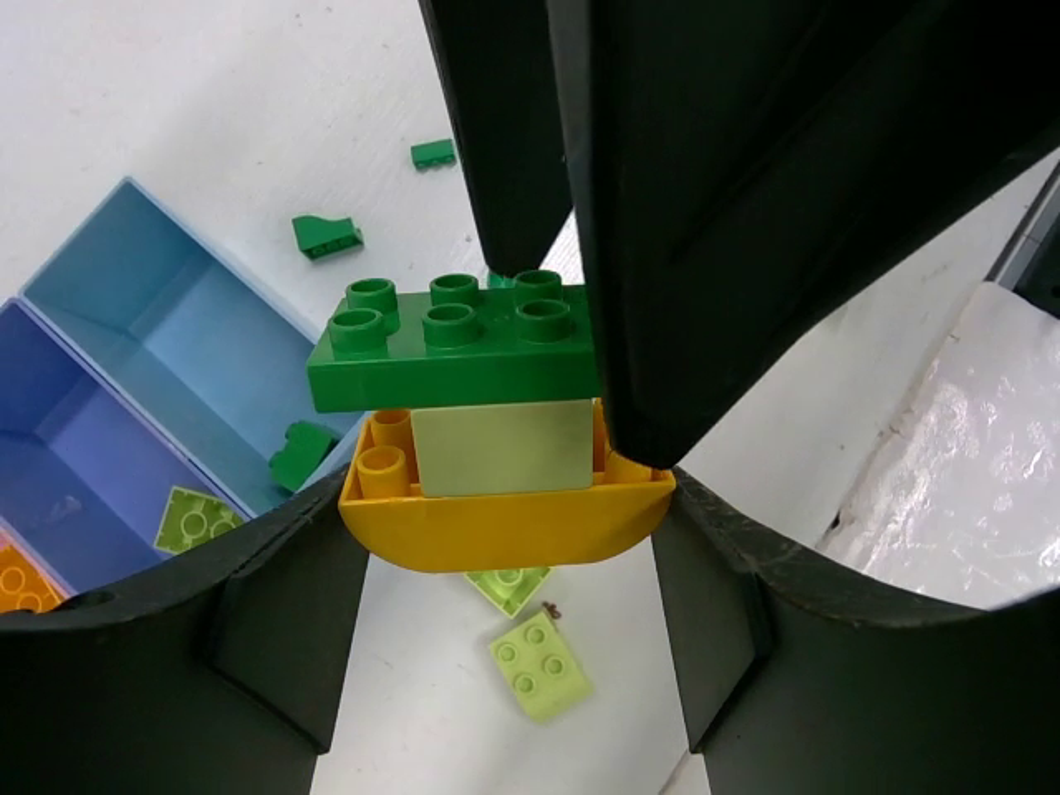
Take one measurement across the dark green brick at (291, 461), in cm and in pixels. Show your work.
True size ≈ 3.5 cm
Opposite edges: (275, 483), (320, 424)
Size in pixels = √((320 − 275)² + (483 − 424)²) = 74 px
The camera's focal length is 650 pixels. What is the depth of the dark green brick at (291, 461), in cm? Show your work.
Distance from the camera = focal length × true size / size in pixels = 650 × 3.5 / 74 = 30.7 cm
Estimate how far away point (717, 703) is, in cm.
9.3
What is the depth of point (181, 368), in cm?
35.2
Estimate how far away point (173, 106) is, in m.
0.380
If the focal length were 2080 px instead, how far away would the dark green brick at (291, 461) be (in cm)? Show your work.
Distance from the camera = focal length × true size / size in pixels = 2080 × 3.5 / 74 = 98.4 cm
